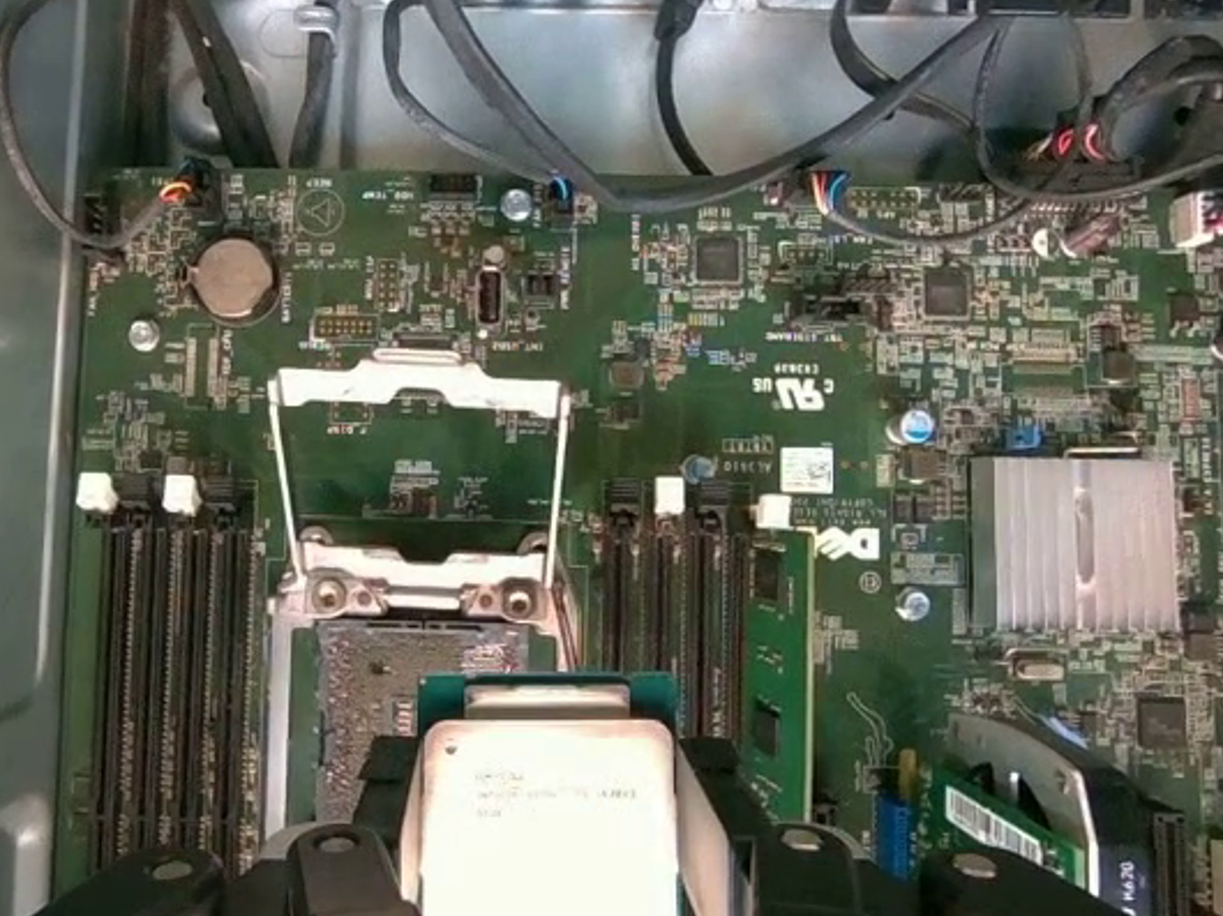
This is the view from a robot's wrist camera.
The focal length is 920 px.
Which is the closer of the two, the finned heat sink or the cpu? Answer in a sentence.
The cpu is nearer the lens.

i wonder if the finned heat sink is wider than 9.4 cm
no

